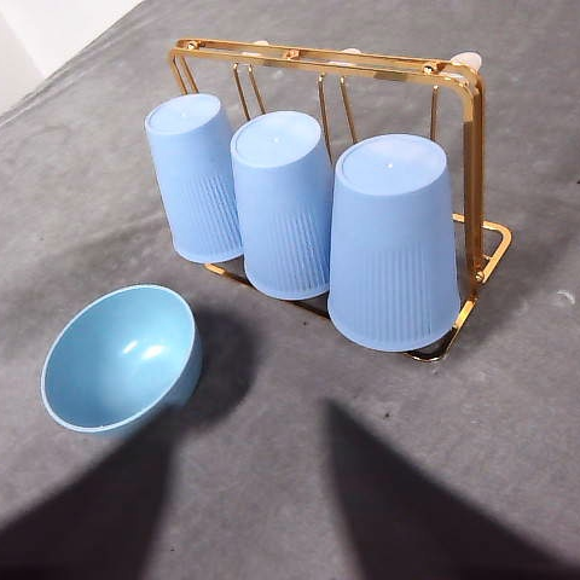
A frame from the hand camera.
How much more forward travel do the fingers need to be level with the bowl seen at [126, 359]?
That'd be 281 millimetres.
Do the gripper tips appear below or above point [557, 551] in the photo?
In the photo, the gripper tips are above point [557, 551].
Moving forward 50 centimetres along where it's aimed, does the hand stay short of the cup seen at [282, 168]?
no
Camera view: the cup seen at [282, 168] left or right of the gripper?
Right for the cup seen at [282, 168].
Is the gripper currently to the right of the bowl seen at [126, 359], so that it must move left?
yes
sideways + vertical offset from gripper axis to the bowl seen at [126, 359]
Move the gripper 97 millimetres to the left and 139 millimetres down.
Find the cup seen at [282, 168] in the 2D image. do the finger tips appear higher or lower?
In the 2D image, the finger tips appear lower than the cup seen at [282, 168].
